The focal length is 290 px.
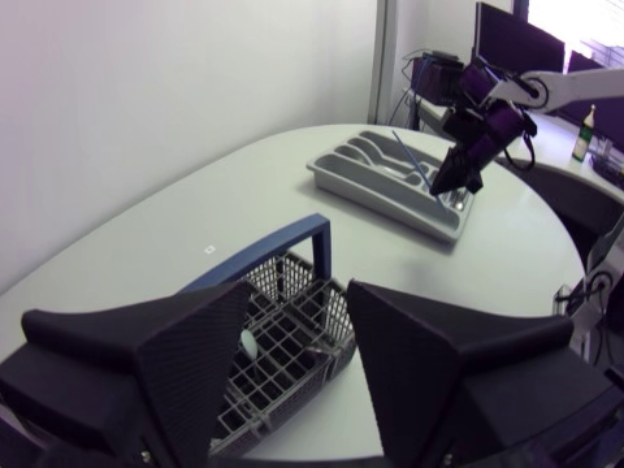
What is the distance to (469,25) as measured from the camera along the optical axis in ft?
4.762

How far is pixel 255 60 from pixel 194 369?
0.851 metres

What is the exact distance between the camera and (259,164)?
2.453 ft

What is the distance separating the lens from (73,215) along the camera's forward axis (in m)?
0.492

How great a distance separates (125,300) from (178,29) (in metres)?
0.583

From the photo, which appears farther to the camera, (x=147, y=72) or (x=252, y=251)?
(x=147, y=72)

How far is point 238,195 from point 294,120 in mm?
471

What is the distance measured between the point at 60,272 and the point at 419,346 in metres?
0.654

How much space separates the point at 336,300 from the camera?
30.8cm

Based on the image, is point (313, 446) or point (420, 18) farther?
point (420, 18)

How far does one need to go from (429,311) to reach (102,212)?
712 millimetres

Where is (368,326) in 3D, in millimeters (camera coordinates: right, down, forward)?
(18, 29, 87)

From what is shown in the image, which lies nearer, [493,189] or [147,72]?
[147,72]

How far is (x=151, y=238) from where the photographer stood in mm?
529

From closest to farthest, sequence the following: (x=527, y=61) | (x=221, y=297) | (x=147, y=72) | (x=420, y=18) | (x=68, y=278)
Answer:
1. (x=221, y=297)
2. (x=68, y=278)
3. (x=147, y=72)
4. (x=527, y=61)
5. (x=420, y=18)

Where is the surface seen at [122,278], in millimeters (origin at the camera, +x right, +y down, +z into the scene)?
(-338, 87, 448)

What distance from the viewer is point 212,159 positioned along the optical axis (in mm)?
772

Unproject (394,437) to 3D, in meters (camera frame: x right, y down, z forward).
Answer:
(0.024, 0.058, 0.067)

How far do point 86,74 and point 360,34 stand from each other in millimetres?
1091

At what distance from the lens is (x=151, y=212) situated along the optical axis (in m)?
0.587

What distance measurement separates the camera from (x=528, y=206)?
25.71 inches

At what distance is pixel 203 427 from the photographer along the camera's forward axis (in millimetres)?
67

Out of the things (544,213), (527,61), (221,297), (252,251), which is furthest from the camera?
(527,61)
